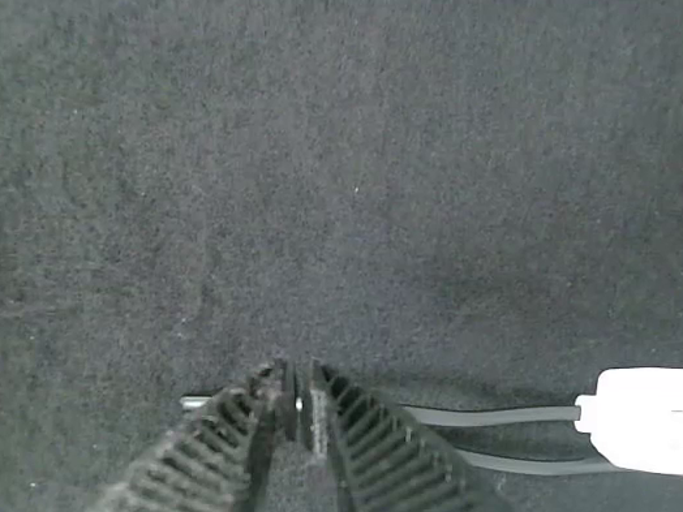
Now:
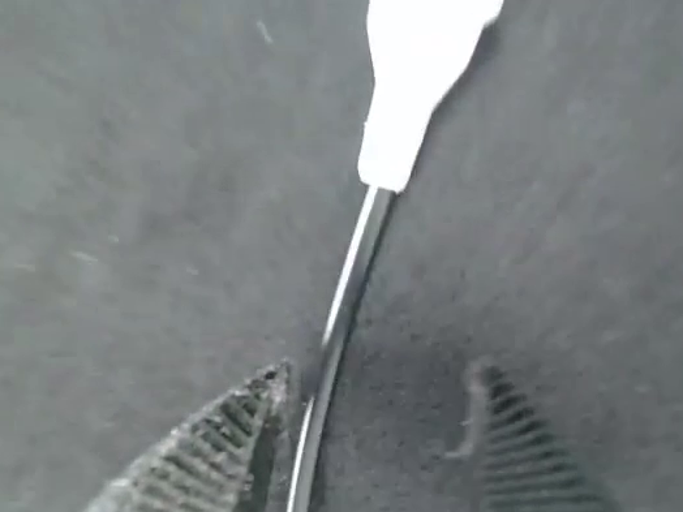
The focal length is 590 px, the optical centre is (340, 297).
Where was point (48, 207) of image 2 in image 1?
out of view
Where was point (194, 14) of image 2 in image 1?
out of view
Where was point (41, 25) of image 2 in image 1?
out of view
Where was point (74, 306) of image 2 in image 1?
out of view
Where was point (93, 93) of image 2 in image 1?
out of view
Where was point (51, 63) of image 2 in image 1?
out of view
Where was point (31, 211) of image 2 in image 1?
out of view
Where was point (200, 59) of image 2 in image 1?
out of view
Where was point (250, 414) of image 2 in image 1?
on the gripper
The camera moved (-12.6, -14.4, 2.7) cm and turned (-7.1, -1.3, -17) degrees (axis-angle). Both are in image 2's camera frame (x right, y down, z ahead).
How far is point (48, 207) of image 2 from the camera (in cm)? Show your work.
Match in image 1: out of view, so can't triangulate
Depth: about 13.0 cm
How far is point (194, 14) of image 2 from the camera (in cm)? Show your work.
Match in image 1: out of view, so can't triangulate
Depth: about 11.8 cm
